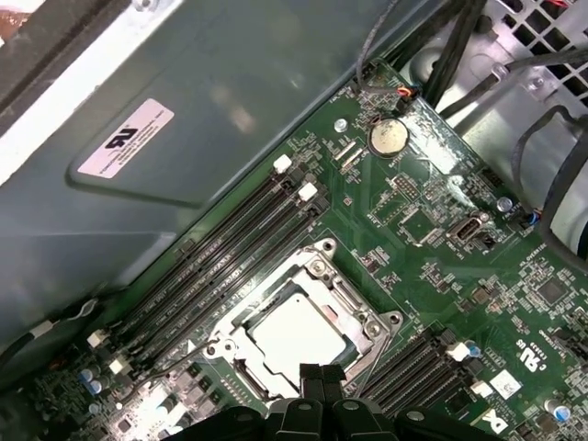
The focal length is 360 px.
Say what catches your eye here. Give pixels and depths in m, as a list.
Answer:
- case wall [185,138]: 0.133 m
- cpu cover [354,298]: 0.202 m

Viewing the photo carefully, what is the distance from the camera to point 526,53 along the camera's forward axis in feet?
0.677

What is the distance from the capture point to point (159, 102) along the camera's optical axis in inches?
4.12

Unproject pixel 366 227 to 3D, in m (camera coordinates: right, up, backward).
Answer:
(0.041, -0.001, -0.208)

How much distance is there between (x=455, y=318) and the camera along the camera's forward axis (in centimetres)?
20.2

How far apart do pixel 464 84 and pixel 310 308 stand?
16.3cm

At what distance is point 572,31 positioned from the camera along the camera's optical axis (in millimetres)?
175

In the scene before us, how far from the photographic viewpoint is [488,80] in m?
0.214

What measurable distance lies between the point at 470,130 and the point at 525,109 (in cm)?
3.3

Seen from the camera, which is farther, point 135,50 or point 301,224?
point 301,224

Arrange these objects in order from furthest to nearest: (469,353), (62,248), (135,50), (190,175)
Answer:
(469,353) → (190,175) → (62,248) → (135,50)

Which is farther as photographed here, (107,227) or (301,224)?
(301,224)

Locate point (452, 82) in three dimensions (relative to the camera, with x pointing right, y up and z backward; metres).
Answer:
(0.096, 0.087, -0.219)

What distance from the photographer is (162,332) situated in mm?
219

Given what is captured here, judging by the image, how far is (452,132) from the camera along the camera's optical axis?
20.3 centimetres

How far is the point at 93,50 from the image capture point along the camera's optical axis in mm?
68

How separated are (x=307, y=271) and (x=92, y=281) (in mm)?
114

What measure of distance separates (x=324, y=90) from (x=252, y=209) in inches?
3.09
